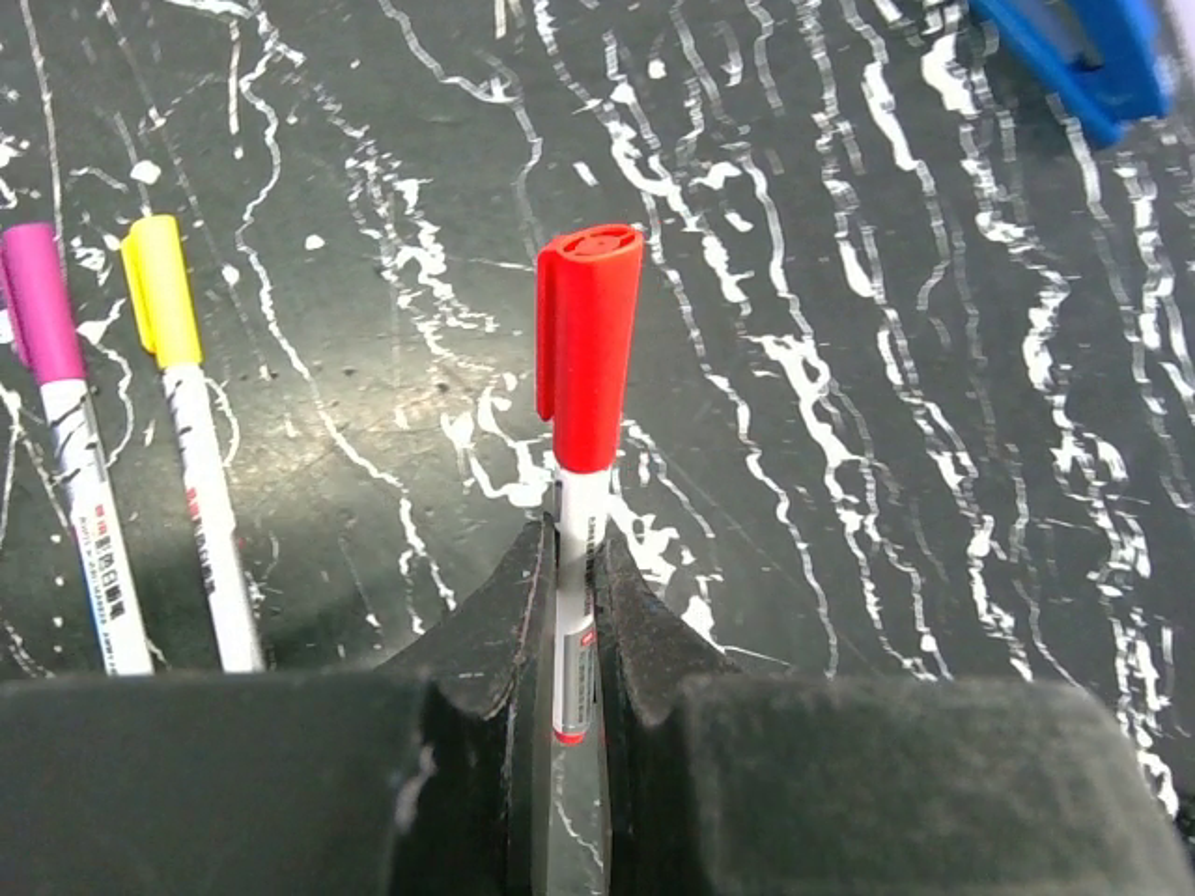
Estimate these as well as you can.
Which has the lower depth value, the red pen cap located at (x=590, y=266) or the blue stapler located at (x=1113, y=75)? The nearer one is the red pen cap.
